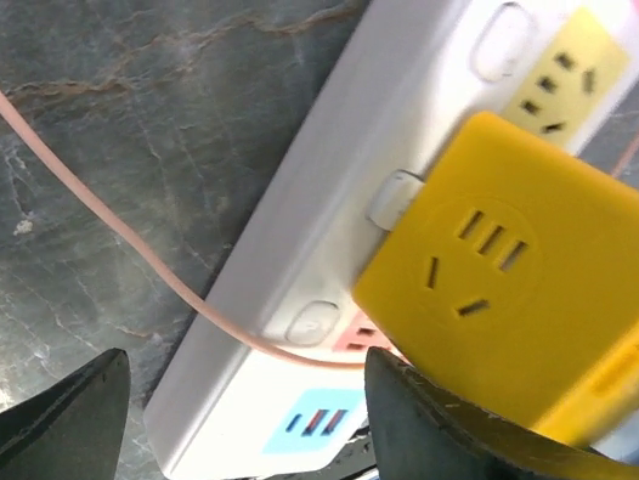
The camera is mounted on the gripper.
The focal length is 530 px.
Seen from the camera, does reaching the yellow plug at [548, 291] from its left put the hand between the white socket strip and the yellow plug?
yes
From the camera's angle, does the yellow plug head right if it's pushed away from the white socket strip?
yes
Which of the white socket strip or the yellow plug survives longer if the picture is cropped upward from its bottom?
the white socket strip
